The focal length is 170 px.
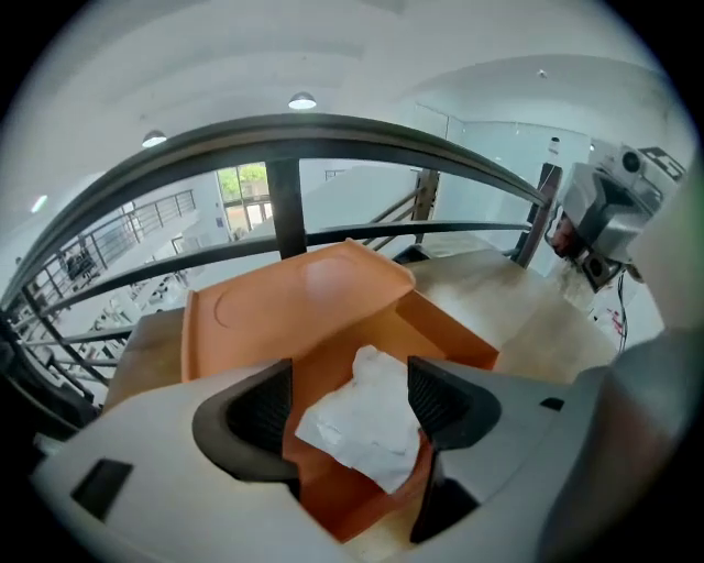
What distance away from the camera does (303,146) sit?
0.738ft

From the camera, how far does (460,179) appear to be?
3295mm

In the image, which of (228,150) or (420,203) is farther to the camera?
(420,203)

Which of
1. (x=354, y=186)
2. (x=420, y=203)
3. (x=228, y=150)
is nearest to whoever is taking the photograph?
(x=228, y=150)

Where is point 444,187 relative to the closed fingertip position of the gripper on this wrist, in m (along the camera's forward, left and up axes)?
(3.609, -2.449, 2.546)

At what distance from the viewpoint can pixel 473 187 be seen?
3107mm

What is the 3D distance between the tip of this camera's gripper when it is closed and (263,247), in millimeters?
348

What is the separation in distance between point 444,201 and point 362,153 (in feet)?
15.711

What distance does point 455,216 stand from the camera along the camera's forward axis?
378.2 centimetres

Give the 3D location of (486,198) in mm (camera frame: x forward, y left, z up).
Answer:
(2948, -3075, 1901)

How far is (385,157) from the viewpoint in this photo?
11.10 inches

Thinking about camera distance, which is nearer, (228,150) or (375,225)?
(228,150)

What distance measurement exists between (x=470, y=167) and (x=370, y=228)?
0.340 meters

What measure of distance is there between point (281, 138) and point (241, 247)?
0.242 m

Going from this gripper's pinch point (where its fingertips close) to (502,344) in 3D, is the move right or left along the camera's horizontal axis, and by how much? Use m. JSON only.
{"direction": "right", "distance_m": 0.236}

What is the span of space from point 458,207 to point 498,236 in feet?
4.143

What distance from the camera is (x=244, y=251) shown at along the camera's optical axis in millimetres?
339

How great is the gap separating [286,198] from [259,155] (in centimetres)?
10.2

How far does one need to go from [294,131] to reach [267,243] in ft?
0.774

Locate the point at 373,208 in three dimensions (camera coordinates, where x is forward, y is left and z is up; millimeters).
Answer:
(1997, -274, 930)

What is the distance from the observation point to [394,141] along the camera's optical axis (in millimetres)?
253

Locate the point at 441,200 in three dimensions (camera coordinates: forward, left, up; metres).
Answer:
(3.955, -2.445, 2.211)

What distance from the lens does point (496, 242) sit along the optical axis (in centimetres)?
330.1

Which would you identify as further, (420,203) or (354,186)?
(420,203)

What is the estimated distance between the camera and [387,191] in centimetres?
197.6

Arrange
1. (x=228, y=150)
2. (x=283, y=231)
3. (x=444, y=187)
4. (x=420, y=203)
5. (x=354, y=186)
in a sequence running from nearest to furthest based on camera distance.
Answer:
1. (x=228, y=150)
2. (x=283, y=231)
3. (x=354, y=186)
4. (x=420, y=203)
5. (x=444, y=187)
